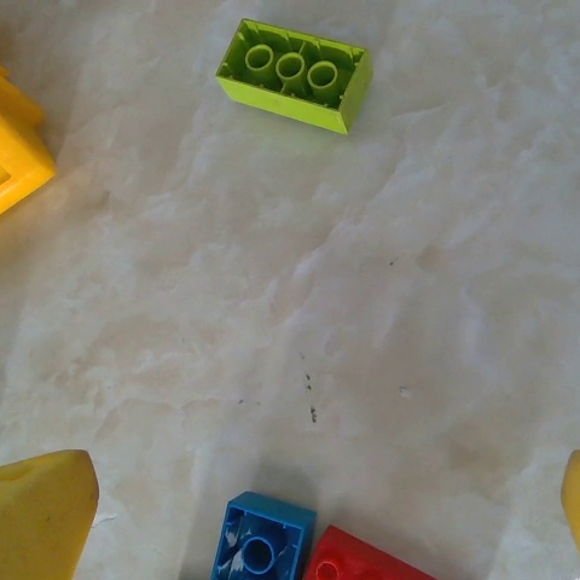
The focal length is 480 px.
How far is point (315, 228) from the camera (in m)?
0.22
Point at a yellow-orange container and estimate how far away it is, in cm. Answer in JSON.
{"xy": [9, 163], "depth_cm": 21.2}
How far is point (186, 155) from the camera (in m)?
0.24
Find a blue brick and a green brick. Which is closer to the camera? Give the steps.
Blue brick: at (264, 544), depth ≈ 18.3 cm
Green brick: at (309, 79), depth ≈ 20.6 cm
Comparison: 18.3 < 20.6
Closer to the camera: blue brick
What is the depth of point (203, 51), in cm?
24.7
